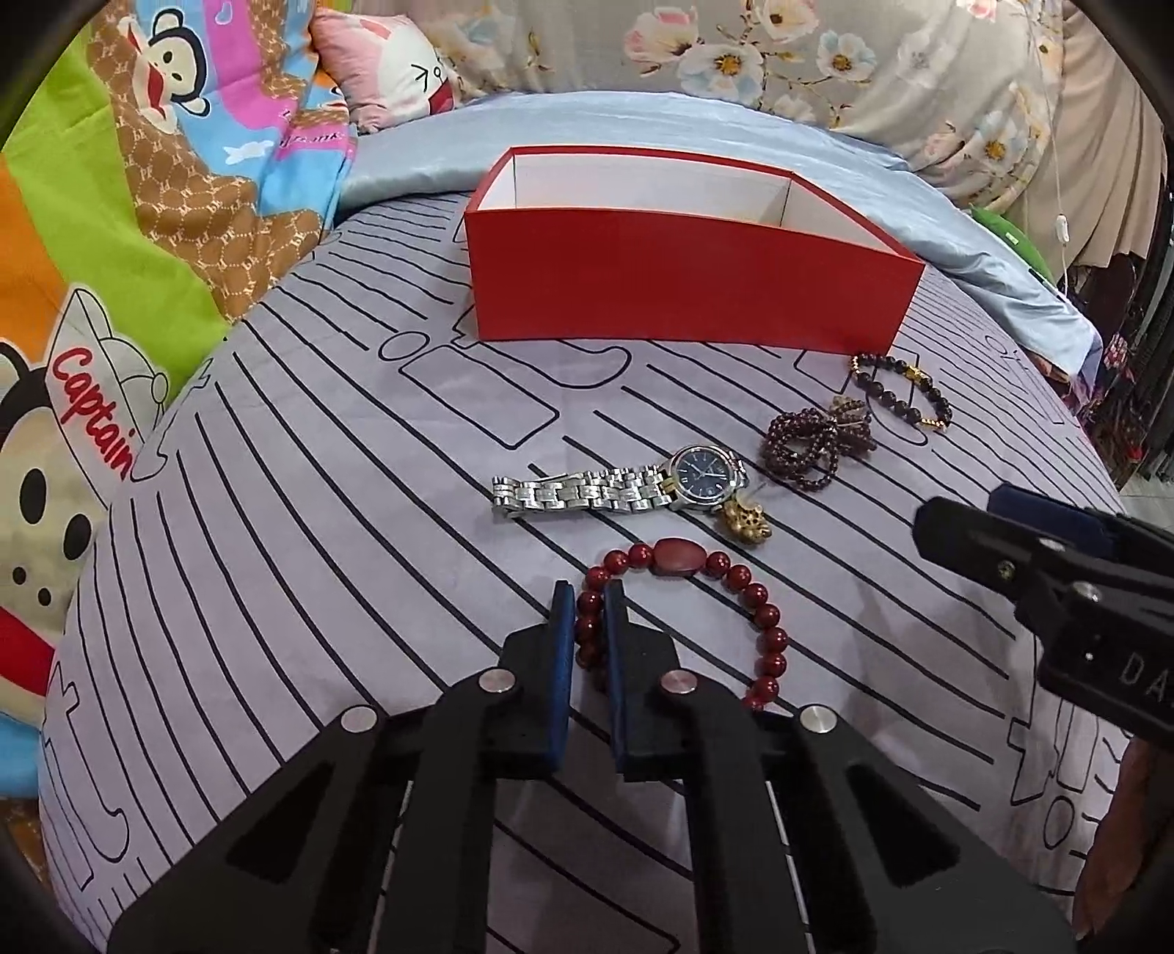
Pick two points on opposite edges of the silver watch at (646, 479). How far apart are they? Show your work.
True span ≈ 8.7 cm
Edge pixels: (493, 484), (746, 476)
Apparent span = √((746 - 493)² + (484 - 476)²) = 253 px
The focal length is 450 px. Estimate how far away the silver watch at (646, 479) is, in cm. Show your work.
Distance = focal length × true span / apparent span = 450 × 8.7 / 253 = 15.5 cm
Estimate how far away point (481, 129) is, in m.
0.495
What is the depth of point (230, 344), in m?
0.210
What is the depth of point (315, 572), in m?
0.129
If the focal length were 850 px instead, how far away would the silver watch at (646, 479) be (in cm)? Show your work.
Distance = focal length × true span / apparent span = 850 × 8.7 / 253 = 29.2 cm
